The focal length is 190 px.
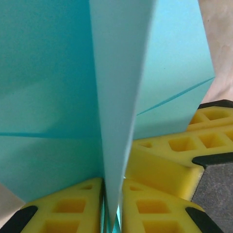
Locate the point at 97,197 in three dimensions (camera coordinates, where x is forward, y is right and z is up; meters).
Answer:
(0.070, -0.007, -0.030)

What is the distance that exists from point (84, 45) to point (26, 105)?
0.106 ft

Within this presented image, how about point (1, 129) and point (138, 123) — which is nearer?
point (1, 129)

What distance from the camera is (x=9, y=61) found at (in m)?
0.064

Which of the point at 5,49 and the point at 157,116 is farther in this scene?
the point at 157,116

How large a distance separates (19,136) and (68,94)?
26 mm

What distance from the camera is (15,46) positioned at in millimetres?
64

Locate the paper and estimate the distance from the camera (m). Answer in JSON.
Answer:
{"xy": [30, 73], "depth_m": 0.069}

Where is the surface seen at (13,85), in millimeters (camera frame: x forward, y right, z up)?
(67, -37, 11)

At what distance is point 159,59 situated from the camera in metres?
0.076

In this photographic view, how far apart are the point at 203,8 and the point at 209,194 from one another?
0.387ft

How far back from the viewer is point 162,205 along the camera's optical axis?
0.069 meters

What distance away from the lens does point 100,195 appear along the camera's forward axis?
76mm

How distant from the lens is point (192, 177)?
6.9 cm

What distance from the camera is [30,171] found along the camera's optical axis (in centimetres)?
8.0

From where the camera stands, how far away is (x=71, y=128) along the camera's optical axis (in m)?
0.082

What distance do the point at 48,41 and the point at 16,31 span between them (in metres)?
0.011
